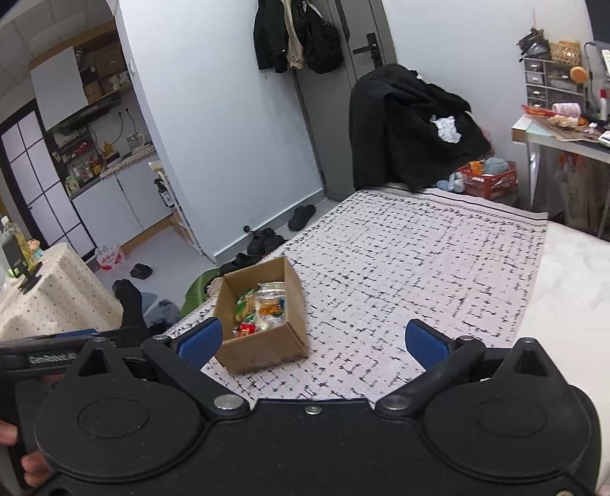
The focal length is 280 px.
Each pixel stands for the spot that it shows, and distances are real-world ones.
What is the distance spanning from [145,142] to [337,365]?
9.606 feet

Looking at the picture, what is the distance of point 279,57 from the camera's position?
1237mm

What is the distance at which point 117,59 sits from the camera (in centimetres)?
173.7

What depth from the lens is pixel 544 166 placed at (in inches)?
28.76

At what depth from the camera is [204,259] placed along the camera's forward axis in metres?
1.769

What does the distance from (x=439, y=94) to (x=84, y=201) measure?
272.2 cm

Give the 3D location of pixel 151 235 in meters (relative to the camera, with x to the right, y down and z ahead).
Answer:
(-1.542, -0.159, 2.394)

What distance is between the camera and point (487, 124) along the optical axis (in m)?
0.896

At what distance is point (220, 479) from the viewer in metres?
0.034

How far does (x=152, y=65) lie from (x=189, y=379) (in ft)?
5.263

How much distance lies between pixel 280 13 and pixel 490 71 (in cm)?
108.6

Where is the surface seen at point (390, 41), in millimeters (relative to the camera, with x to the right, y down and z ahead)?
(351, -950, 989)

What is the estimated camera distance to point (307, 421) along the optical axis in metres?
0.052

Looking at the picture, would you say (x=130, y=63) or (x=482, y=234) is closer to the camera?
(x=482, y=234)

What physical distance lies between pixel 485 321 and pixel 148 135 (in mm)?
3109

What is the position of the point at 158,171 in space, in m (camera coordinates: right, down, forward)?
(-0.977, -0.506, 1.556)

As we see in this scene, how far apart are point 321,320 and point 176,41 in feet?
5.052

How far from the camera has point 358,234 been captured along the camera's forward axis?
0.729 m

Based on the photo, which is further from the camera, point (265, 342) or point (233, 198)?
point (233, 198)

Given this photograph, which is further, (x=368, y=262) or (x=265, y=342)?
(x=368, y=262)

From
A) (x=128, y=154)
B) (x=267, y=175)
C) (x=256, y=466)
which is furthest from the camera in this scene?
(x=128, y=154)

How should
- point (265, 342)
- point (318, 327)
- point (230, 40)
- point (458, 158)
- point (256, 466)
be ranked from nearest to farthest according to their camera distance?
point (256, 466) < point (265, 342) < point (318, 327) < point (458, 158) < point (230, 40)

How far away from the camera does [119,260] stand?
2.087 m
